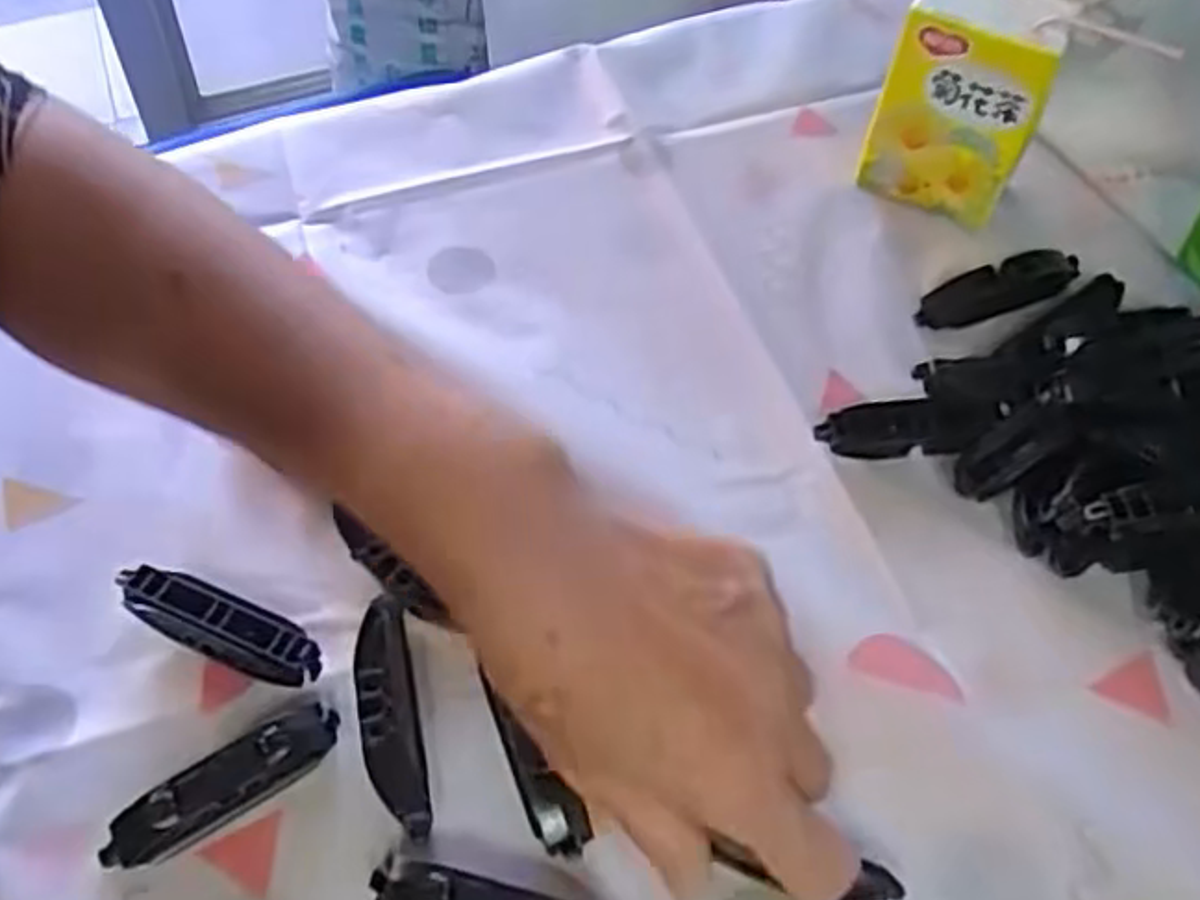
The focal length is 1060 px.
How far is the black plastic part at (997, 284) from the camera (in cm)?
49.2
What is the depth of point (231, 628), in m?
0.382
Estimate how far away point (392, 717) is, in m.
0.362
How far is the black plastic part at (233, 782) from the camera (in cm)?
35.3
